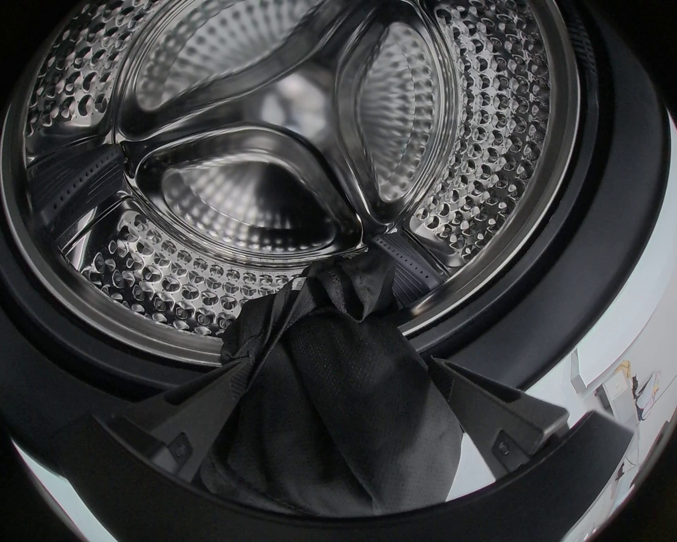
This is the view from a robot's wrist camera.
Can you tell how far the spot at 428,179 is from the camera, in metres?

0.277m

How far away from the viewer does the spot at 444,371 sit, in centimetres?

7.8cm

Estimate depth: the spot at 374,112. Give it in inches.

7.6in

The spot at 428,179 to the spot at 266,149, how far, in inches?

10.2in

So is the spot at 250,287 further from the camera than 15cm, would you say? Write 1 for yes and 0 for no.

1

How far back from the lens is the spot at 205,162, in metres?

0.184m

